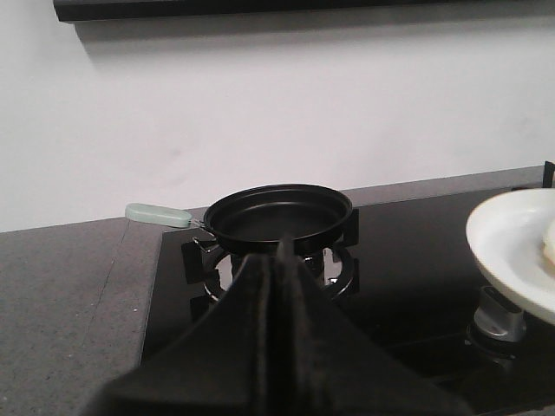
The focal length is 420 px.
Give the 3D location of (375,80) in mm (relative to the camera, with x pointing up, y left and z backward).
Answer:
(187, -167, -735)

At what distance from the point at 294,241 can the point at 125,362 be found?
18.8 centimetres

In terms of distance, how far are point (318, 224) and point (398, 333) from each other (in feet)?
0.496

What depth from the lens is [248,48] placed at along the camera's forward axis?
2.223 ft

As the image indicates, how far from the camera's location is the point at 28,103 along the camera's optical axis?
645 millimetres

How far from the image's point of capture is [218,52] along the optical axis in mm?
671

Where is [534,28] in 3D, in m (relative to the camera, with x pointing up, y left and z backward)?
(0.284, -0.453, -0.757)

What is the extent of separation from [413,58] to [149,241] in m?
0.529

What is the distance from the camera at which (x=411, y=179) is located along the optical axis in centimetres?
81.9

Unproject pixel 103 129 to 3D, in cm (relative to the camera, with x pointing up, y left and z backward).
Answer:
(9.4, 27.8, -68.0)

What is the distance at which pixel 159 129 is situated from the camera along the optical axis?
0.697m

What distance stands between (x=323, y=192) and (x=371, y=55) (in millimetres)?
318

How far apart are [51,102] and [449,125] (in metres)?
0.677

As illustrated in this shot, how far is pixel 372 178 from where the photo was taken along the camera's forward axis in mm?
802

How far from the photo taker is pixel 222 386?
0.057 meters

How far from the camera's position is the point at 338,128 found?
754mm

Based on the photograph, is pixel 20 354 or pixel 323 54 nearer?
pixel 20 354

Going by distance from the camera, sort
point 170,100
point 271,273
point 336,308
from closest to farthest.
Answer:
point 336,308
point 271,273
point 170,100

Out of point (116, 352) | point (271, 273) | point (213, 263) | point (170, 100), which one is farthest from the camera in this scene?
point (170, 100)

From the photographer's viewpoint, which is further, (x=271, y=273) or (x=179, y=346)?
(x=271, y=273)

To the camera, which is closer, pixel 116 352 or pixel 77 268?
pixel 116 352

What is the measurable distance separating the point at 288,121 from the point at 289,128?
0.041 feet

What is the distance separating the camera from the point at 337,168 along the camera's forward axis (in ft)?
2.565
